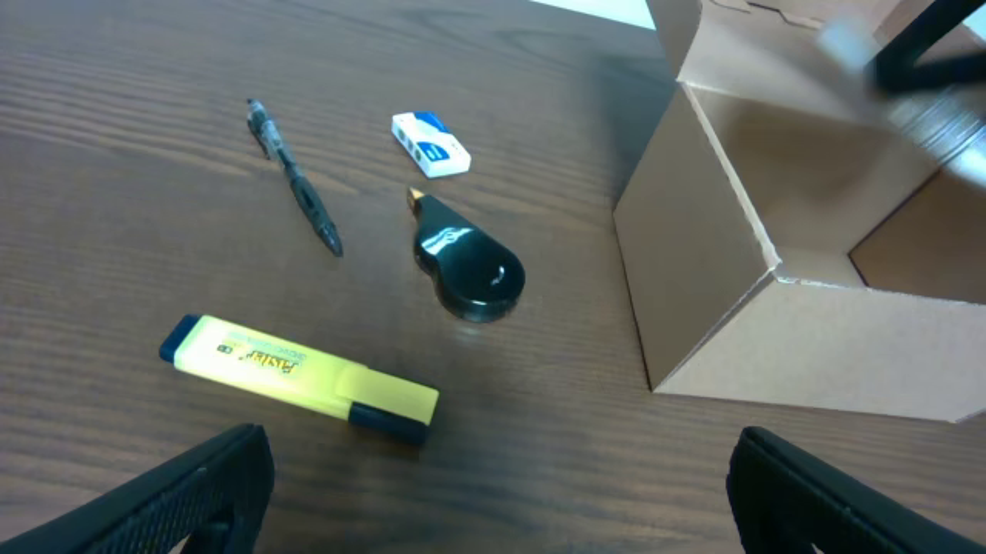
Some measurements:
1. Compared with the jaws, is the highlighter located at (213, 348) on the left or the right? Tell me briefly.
The highlighter located at (213, 348) lies to the gripper's left.
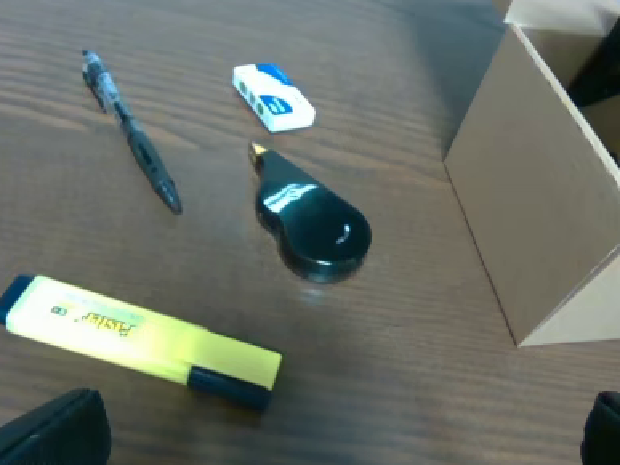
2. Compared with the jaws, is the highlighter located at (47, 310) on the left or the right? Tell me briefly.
The highlighter located at (47, 310) lies to the gripper's left.
